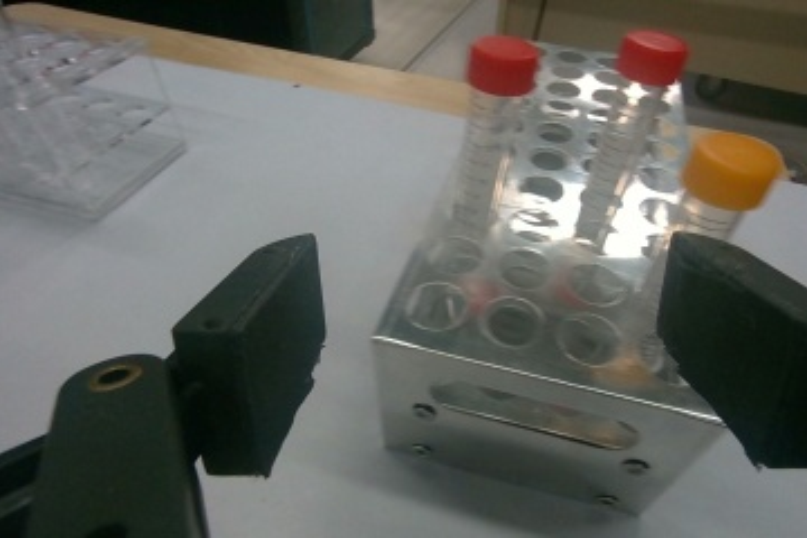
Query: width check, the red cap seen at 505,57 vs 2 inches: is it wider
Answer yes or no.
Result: no
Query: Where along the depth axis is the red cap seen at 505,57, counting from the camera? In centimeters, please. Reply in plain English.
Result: The red cap seen at 505,57 appears at a camera distance of 13.6 centimeters.
